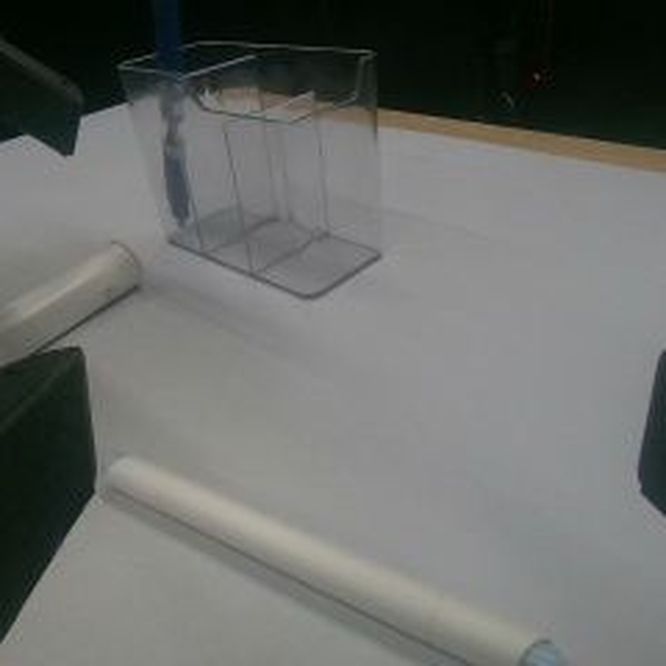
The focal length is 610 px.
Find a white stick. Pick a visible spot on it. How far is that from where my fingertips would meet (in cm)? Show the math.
Where the fingertips would meet: pixel (347, 367), depth: about 11.2 cm
White stick: pixel (481, 639), depth: about 13.9 cm
Ahead = object depth - fingertip depth = 13.9 - 11.2 = 2.7 cm
Right of the fingertips: about 3.3 cm
Down from the fingertips: about 6.5 cm
Total distance = sqrt(ahead^2 + right^2 + down^2) = sqrt(2.7^2 + 3.3^2 + 6.5^2) = 7.8 cm
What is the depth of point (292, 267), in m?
0.29
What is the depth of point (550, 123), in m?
1.97
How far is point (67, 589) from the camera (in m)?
0.18
